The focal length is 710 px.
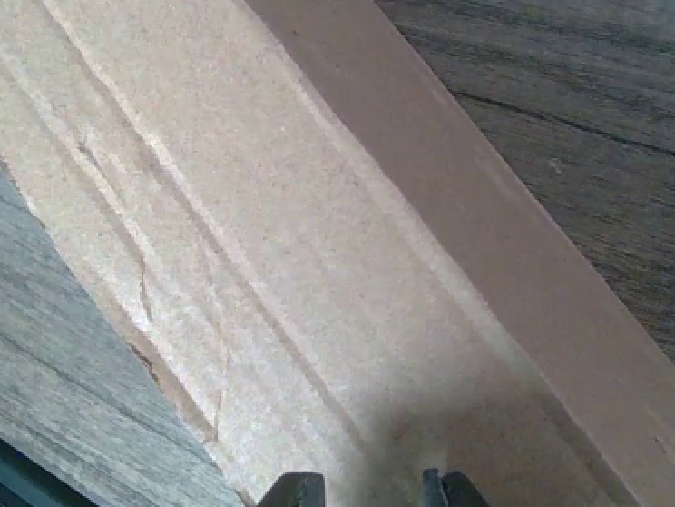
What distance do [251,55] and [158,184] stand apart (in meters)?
0.024

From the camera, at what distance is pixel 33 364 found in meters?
0.280

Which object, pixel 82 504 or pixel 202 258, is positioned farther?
pixel 82 504

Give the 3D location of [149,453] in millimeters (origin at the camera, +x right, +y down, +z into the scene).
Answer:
(-66, 71, 252)

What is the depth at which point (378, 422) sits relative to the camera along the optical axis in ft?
0.320

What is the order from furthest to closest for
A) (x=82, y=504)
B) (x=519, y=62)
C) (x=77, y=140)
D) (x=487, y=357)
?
1. (x=82, y=504)
2. (x=519, y=62)
3. (x=77, y=140)
4. (x=487, y=357)

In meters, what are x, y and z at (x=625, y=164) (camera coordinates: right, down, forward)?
(0.070, -0.021, 0.168)

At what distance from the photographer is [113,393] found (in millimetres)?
259

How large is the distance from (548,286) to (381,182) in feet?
0.149

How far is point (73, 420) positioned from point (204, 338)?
0.190 m

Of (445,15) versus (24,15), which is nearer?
(24,15)

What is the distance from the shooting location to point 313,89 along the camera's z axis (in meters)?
0.104

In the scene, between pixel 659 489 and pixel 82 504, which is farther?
pixel 82 504

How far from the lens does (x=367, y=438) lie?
9.8 centimetres

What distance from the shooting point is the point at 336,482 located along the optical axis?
0.328 ft

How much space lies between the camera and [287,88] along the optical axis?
0.340 ft

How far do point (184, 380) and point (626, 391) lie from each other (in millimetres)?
73

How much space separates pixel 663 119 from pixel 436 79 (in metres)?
0.058

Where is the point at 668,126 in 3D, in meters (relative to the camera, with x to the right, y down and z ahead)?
(0.078, -0.030, 0.163)

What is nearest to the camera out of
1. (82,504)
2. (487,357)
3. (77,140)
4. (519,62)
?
(487,357)

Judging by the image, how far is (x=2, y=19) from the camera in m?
0.118

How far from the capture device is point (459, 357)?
0.094m

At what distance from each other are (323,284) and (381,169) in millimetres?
18
